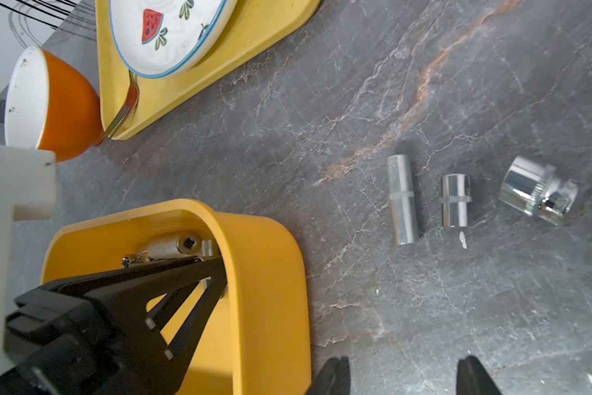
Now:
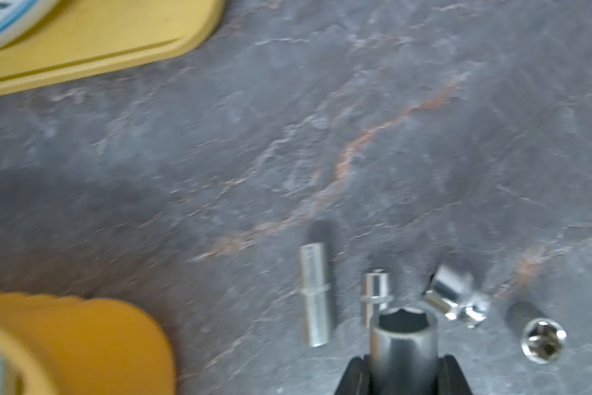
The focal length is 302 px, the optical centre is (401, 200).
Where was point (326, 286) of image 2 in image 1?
[409, 193]
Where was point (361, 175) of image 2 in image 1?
[439, 93]
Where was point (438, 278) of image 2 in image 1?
[512, 169]
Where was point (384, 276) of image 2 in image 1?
[460, 176]
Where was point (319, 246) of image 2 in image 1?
[402, 157]
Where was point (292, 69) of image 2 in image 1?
[378, 14]
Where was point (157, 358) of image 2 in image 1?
[290, 253]
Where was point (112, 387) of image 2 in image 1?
[260, 256]
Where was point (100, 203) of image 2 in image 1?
[258, 150]
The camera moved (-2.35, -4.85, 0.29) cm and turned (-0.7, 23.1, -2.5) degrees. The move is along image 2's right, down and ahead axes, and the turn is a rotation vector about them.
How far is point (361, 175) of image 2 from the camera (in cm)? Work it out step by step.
Match in image 1: (439, 93)
Lens distortion: small, but non-square pixels can throw off triangulation
Estimated depth: about 16.8 cm
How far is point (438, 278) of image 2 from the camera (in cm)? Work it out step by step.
Match in image 1: (512, 169)
Lens distortion: small
Without the rotation = (512, 169) rotated by (0.7, -23.1, 2.5) degrees = (387, 169)
Disparity in y = 169 - 278 = -109 px
Pixels from centre = 169 - 200 = -31 px
Depth = (focal length * move down - pixels from centre * move ahead) / disparity = (302 * (-4.85) - (-31) * 0.29) / (-109) = (-1464.7 - (-8.99)) / (-109) = -1455.71 / (-109) = 13.4 cm
